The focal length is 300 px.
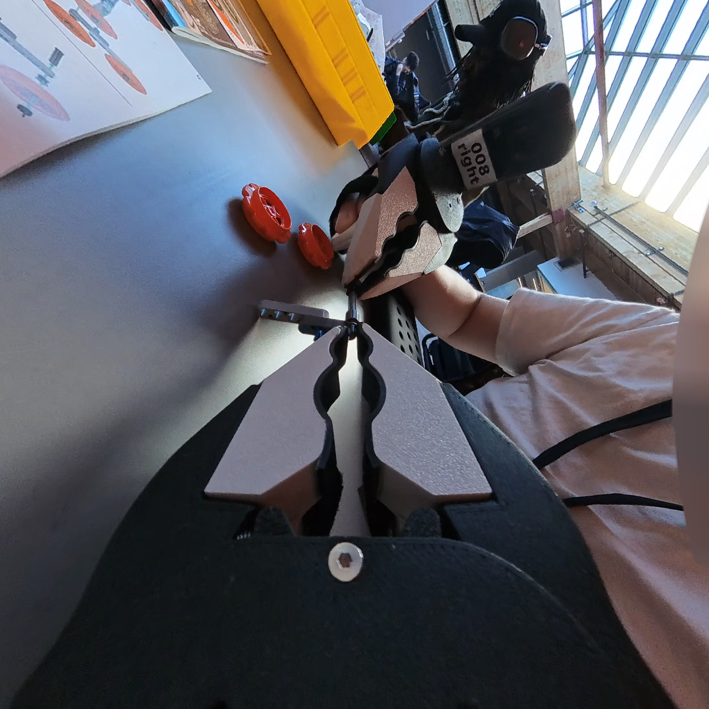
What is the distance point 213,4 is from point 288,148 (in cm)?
12.3

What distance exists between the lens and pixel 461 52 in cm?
469.8

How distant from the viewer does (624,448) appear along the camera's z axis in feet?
0.86

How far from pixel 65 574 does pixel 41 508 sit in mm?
17

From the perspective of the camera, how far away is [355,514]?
171mm

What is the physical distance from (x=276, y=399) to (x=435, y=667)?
6.7 cm

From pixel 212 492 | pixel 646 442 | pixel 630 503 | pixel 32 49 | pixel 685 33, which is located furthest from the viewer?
pixel 685 33

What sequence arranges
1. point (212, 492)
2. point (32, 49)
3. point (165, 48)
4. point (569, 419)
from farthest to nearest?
point (569, 419) > point (165, 48) > point (32, 49) > point (212, 492)

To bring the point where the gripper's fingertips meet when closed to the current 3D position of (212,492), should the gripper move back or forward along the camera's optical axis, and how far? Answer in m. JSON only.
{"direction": "back", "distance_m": 0.088}

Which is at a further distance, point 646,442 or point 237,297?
point 646,442

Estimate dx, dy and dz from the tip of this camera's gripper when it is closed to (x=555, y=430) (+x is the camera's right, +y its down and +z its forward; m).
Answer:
(0.202, 0.090, 0.146)

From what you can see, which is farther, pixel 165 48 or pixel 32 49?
pixel 165 48

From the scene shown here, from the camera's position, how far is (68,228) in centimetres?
9.8

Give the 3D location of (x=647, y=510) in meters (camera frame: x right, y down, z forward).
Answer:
(0.227, 0.121, 0.231)

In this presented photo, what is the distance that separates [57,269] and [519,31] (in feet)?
4.03

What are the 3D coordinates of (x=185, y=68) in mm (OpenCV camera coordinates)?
(-109, -184, 191)

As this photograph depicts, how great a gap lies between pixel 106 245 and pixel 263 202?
0.11m

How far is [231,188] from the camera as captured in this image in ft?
0.62

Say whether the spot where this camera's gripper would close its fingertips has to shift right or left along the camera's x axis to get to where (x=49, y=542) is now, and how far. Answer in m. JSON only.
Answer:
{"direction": "left", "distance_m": 0.071}

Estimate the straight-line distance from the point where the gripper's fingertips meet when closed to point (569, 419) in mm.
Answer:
275

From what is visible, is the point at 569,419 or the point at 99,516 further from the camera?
the point at 569,419

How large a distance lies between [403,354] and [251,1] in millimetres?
542

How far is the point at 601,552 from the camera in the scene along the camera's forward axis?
226 mm

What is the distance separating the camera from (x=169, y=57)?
18.1 centimetres

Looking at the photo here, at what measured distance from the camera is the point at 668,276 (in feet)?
14.39

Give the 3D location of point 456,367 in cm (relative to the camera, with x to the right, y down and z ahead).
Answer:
(66.6, 8.3, 194.1)

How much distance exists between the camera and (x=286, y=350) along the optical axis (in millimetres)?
175
